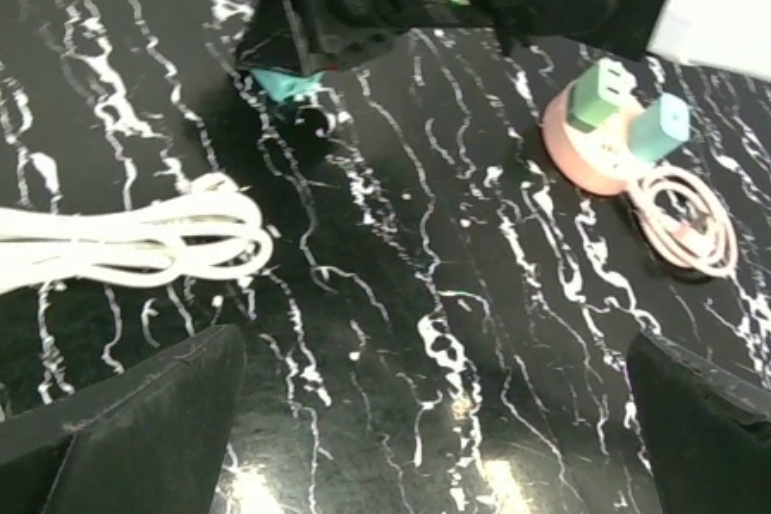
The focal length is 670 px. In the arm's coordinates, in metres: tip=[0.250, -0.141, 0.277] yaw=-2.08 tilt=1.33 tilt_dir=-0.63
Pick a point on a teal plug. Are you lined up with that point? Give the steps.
Teal plug: pixel (661, 129)
Going straight down, the gripper lands at: (232, 478)
Offset right in the image ≈ 0.286 m
Offset up in the image ≈ 0.276 m
Image right, in the arm's axes = (cos(yaw), sin(yaw)) = (cos(-2.08), sin(-2.08)) = (-0.487, -0.873)
Image up, in the arm's axes = (-sin(yaw), cos(yaw)) = (0.873, -0.487)
Move = offset right · image right + offset up · image up = 0.286 · (-0.487, -0.873) + 0.276 · (0.873, -0.487) = (0.102, -0.384) m
Target = tip + move = (0.250, -0.141) + (0.102, -0.384) = (0.352, -0.525) m
Length of the move = √(0.102² + (-0.384)²) = 0.397 m
Lined up (within 0.02 m)? 0.397 ≥ 0.02, so no
